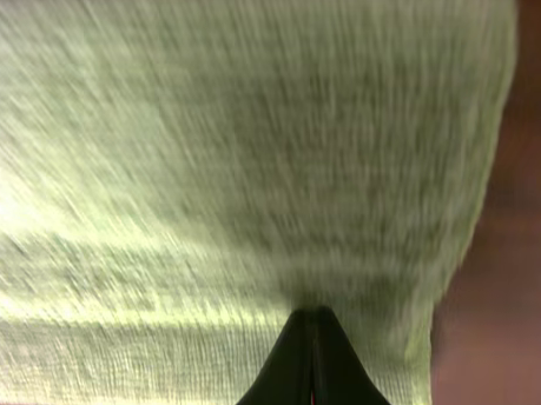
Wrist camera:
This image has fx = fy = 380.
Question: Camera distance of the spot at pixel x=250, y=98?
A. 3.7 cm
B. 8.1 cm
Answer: B.

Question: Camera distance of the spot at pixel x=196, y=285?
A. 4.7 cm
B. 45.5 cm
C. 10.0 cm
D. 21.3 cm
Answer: C.

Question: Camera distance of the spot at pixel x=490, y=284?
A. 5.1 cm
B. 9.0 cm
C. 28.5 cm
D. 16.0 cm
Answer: B.

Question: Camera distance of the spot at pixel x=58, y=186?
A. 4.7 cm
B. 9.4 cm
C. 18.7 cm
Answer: B.

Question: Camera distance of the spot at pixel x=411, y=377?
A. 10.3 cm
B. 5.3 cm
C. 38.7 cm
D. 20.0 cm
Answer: A.

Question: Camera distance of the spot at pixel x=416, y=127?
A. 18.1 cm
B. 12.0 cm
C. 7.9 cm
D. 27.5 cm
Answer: C.

